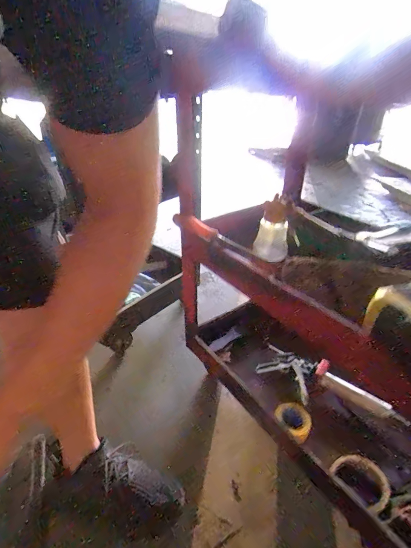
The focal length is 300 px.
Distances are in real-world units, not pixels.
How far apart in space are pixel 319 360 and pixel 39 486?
1.979 feet

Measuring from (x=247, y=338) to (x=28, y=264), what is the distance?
0.532m

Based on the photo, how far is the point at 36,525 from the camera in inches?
21.03

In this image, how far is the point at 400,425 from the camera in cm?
54.8

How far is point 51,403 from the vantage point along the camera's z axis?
0.640m

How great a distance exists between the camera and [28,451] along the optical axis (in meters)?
0.598

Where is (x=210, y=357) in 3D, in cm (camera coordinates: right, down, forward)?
(1.3, 19.1, 69.5)

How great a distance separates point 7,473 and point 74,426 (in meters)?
0.132

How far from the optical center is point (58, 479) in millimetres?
584

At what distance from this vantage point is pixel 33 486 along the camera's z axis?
1.869ft

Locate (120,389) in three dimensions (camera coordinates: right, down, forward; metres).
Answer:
(-0.235, 0.319, 0.836)

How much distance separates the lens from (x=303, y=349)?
0.663 m

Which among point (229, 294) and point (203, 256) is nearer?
point (203, 256)

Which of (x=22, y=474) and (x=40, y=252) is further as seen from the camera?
(x=22, y=474)

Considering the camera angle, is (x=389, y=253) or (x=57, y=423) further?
(x=57, y=423)

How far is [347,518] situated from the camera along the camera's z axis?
1.595 feet

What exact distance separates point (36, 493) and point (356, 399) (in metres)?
0.638

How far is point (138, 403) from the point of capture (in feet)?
2.654

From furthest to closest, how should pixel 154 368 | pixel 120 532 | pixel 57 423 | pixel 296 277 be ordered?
pixel 154 368 > pixel 57 423 > pixel 120 532 > pixel 296 277

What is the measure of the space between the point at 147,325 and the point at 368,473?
0.624 metres

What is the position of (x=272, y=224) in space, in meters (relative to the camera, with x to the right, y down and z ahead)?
(0.113, -0.085, 0.512)

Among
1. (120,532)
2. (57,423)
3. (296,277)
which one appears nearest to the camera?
(296,277)

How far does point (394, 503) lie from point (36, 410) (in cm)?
67.5
